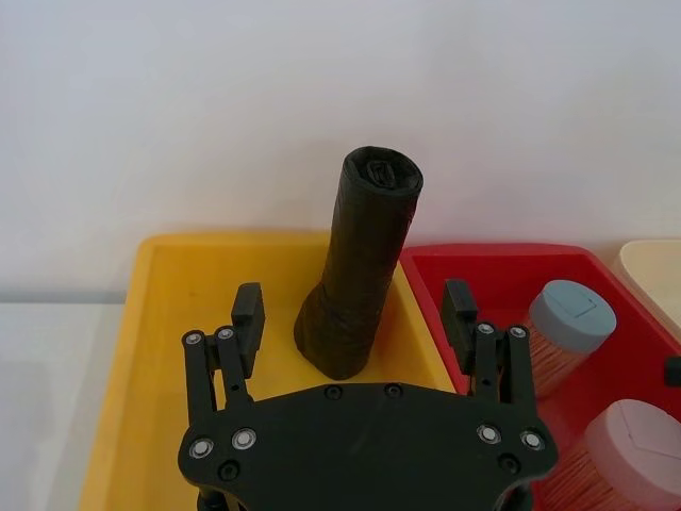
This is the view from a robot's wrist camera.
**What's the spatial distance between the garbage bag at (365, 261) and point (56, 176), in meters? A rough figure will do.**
0.24 meters

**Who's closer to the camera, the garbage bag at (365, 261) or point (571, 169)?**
The garbage bag at (365, 261)

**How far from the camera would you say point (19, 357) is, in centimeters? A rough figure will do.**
30 centimeters

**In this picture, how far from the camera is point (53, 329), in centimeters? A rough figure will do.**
32 centimeters

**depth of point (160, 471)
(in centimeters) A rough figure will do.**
25 centimeters

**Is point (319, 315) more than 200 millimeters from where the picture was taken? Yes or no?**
Yes

